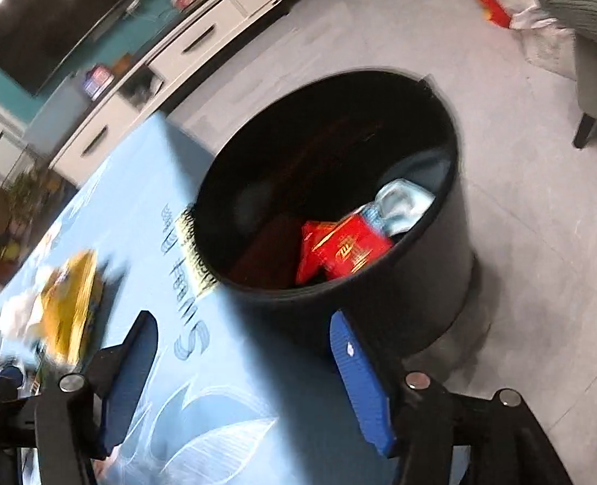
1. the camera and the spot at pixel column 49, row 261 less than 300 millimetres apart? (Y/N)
N
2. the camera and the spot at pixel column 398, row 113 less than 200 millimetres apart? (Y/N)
N
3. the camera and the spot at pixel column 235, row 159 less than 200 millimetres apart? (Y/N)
N
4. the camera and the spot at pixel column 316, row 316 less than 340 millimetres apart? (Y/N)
Y
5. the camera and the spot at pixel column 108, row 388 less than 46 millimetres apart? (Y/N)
N
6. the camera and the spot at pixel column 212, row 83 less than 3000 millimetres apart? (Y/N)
Y
